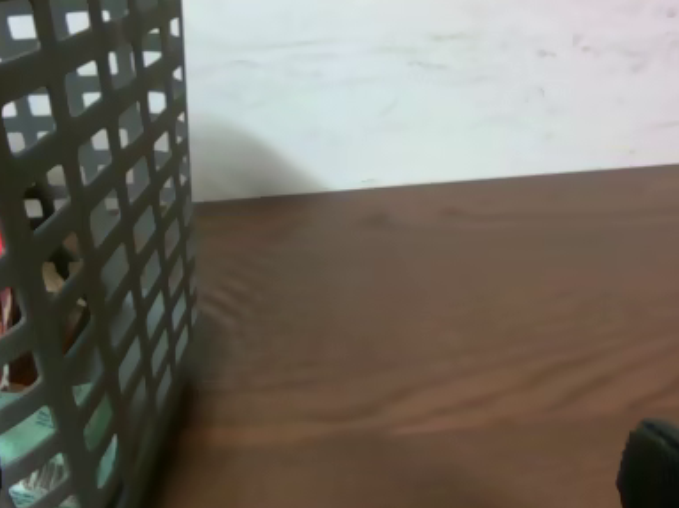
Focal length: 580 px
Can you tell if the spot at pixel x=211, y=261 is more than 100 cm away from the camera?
No.
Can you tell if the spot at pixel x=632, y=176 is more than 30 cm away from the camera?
Yes.
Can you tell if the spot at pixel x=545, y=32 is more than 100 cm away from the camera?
No.
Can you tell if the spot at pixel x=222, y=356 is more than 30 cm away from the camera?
Yes.
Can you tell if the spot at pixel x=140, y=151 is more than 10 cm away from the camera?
Yes.
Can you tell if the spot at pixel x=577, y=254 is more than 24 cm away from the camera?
Yes.
